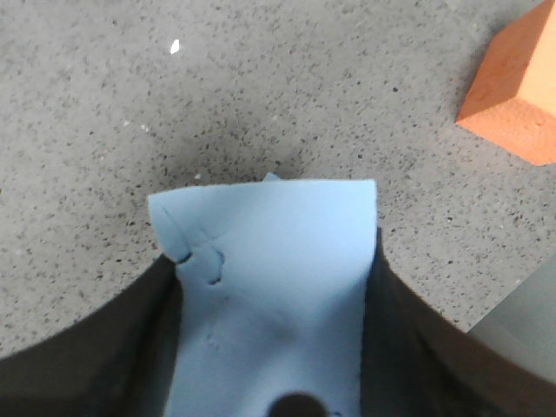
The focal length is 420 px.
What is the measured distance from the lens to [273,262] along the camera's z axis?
0.354ft

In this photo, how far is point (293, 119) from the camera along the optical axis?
0.259 metres

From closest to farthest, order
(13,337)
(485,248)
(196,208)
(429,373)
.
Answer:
(429,373), (196,208), (13,337), (485,248)

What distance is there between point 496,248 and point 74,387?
0.260 metres

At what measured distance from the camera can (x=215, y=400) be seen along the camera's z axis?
0.111m

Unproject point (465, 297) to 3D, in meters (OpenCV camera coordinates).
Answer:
(0.113, 0.065, 0.259)

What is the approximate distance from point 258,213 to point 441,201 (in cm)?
18.9

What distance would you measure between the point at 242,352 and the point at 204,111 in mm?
172

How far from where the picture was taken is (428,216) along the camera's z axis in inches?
10.29

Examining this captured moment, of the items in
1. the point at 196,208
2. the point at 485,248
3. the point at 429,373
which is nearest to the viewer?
the point at 429,373

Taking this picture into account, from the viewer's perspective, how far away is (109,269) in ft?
0.794

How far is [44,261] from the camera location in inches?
9.43

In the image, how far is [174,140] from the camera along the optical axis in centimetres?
25.1

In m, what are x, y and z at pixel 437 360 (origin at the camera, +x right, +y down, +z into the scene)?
(0.026, 0.028, 0.071)

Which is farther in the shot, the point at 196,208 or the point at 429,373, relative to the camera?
the point at 196,208

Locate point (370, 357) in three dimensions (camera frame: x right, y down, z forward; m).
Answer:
(0.022, 0.041, 0.104)

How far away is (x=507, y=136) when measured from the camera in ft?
0.825

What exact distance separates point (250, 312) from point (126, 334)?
3.8 cm

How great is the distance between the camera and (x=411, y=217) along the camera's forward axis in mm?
260

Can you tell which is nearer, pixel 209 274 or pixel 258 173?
pixel 209 274

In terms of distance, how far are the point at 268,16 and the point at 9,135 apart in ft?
0.544

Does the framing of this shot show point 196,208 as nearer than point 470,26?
Yes

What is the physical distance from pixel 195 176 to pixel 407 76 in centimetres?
14.4
